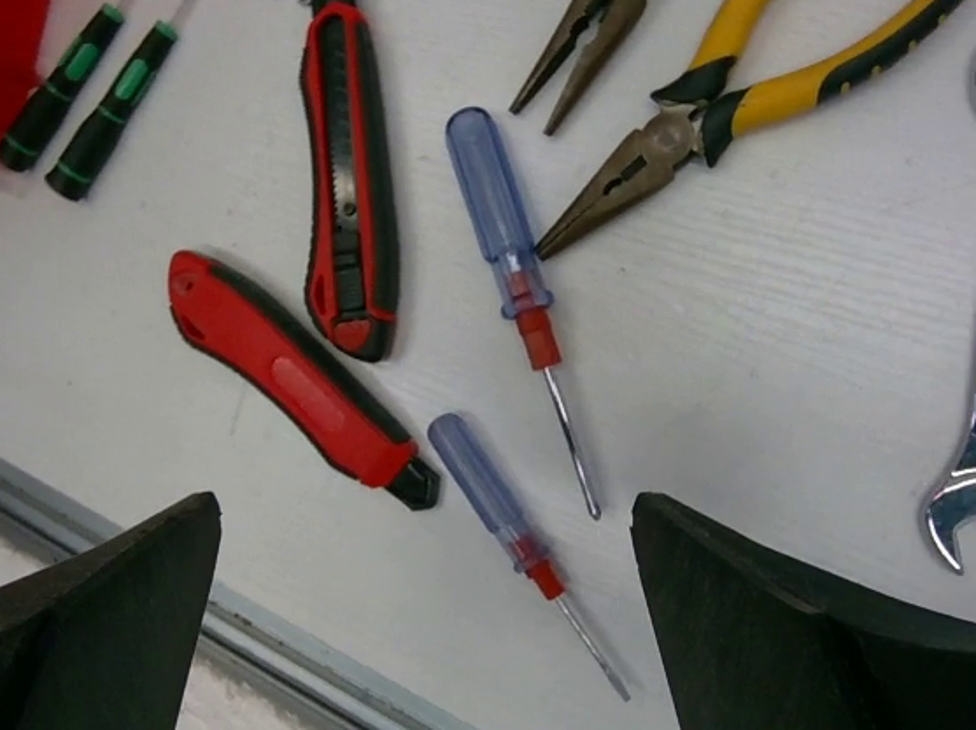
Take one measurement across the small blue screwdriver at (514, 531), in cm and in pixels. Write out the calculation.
Real span ≈ 12.9 cm
Endpoints: (439, 416), (621, 694)
Apparent span = sqrt((621 - 439)^2 + (694 - 416)^2) = 332 px
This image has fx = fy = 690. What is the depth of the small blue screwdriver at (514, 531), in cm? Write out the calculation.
Depth = focal length * real span / apparent span = 690 * 12.9 / 332 = 26.8 cm
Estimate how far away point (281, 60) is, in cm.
30.4
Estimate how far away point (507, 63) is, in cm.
26.7
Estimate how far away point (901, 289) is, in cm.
22.4
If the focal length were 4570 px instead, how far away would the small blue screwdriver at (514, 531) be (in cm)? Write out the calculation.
Depth = focal length * real span / apparent span = 4570 * 12.9 / 332 = 177.6 cm
